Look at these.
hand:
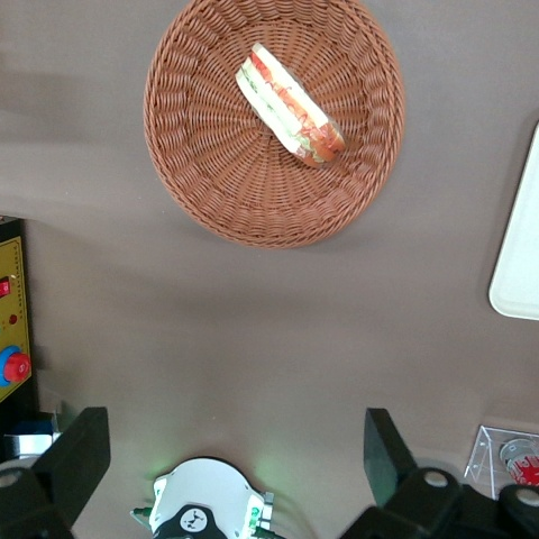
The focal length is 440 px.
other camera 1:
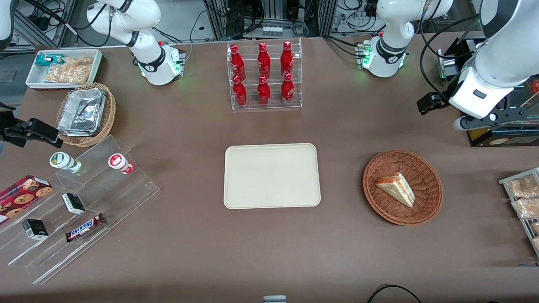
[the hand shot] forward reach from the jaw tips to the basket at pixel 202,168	41.8 centimetres
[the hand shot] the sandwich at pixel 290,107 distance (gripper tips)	34.1 centimetres
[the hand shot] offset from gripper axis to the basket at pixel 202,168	Left 7.5 centimetres, then up 12.1 centimetres
